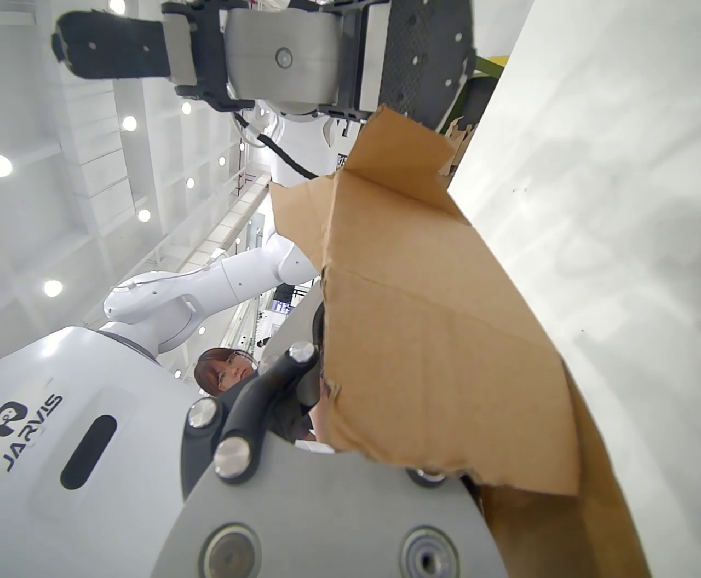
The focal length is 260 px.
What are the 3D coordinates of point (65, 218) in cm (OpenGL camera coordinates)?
(-393.7, 82.6, -345.4)

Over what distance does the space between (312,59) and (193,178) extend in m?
6.725

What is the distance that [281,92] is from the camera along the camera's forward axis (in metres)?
0.133

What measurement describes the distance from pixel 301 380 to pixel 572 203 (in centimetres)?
34.8

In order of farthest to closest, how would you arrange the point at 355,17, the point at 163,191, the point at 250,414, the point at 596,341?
the point at 163,191 → the point at 596,341 → the point at 355,17 → the point at 250,414

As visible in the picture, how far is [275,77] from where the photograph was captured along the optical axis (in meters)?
0.129

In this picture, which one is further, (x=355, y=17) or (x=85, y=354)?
(x=85, y=354)

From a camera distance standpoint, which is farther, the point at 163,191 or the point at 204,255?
the point at 204,255

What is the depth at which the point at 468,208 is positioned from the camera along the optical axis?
1.555 ft

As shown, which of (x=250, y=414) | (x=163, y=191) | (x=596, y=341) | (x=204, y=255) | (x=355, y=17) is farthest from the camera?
(x=204, y=255)

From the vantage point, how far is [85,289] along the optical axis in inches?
151.43

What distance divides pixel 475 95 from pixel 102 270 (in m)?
5.471

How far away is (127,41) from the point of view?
0.280 ft

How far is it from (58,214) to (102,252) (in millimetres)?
819

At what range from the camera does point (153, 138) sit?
428.8cm

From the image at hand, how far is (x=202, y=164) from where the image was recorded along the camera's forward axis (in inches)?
224.21

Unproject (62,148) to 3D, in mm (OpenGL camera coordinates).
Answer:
(-3702, 1689, -3139)

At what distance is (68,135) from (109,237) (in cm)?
156.0

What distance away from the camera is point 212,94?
0.408ft

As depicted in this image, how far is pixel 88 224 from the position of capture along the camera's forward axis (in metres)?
3.776

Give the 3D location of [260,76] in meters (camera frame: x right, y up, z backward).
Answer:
(-0.041, 0.102, -0.128)

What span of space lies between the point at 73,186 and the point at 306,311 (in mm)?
5245

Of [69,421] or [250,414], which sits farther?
[69,421]
